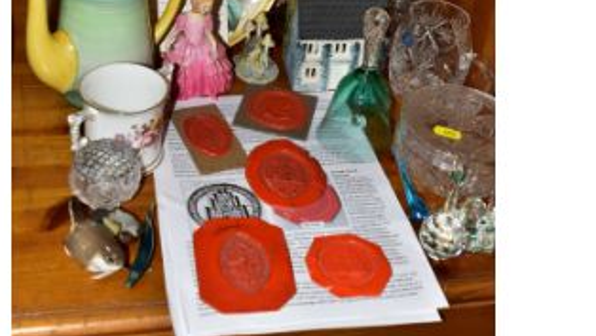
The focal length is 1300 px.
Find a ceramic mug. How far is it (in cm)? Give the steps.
Position in the image: (122, 109)
Edges: (80, 84), (162, 133)
Span in the image = sqrt((162 - 80)**2 + (133 - 84)**2) = 96 px
Physical span ~ 9.8 cm
Distance = focal length * physical span / span in the image = 1300 * 9.8 / 96 = 132.7 cm
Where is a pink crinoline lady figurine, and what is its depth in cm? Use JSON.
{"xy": [200, 52], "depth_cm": 142.6}
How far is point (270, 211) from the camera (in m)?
1.303
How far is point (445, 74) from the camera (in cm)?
148.0
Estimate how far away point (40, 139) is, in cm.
136.1
